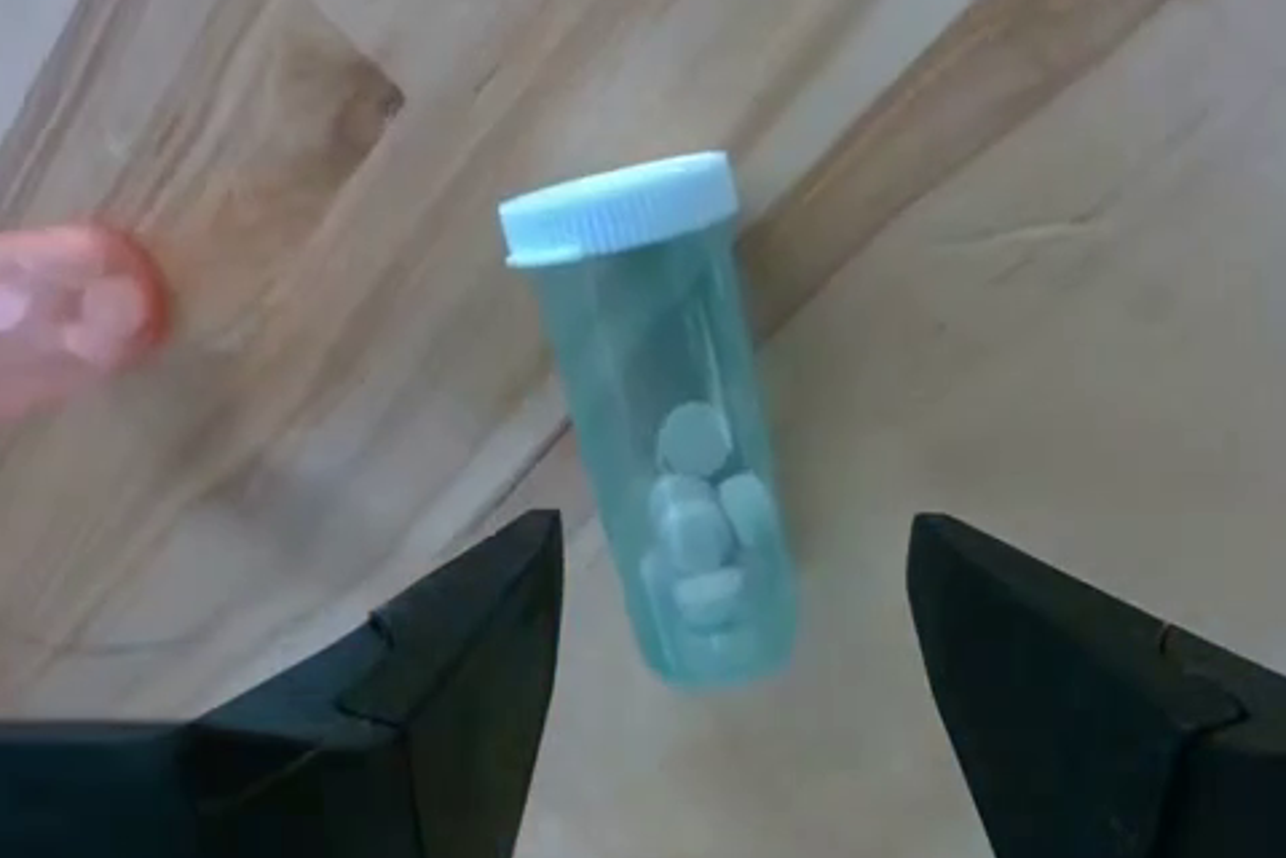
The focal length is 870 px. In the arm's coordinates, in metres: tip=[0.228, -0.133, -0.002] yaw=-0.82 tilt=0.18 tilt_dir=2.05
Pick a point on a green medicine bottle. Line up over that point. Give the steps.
Green medicine bottle: pixel (673, 424)
Spot straight below the gripper: (757, 534)
Offset right in the image ~ -0.011 m
Offset up in the image ~ 0.016 m
Image right, in the arm's axes = (cos(yaw), sin(yaw)) = (cos(-0.82), sin(-0.82)) = (0.682, -0.731)
Image up, in the arm's axes = (-sin(yaw), cos(yaw)) = (0.731, 0.682)
Move = offset right * image right + offset up * image up = -0.011 * (0.682, -0.731) + 0.016 * (0.731, 0.682) = (0.004, 0.019) m
Target = tip + move = (0.228, -0.133) + (0.004, 0.019) = (0.232, -0.114) m
Length of the move = sqrt(0.004**2 + 0.019**2) = 0.019 m
Lined up before moving (within 0.02 m)? 0.019 < 0.02, so yes
